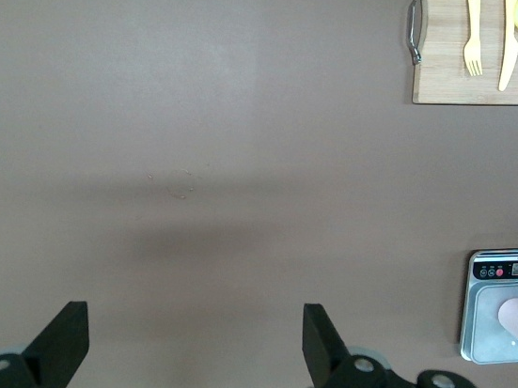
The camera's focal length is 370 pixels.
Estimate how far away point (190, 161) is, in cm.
56.0
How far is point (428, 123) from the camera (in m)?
0.581
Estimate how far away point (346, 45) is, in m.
0.550
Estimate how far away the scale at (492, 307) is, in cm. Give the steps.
Actual size: about 20.1 cm
Edges: (488, 250), (488, 364)
Size in pixels = 364 - 250 = 114 px
Distance = focal length * actual size / size in pixels = 370 * 20.1 / 114 = 65.2 cm
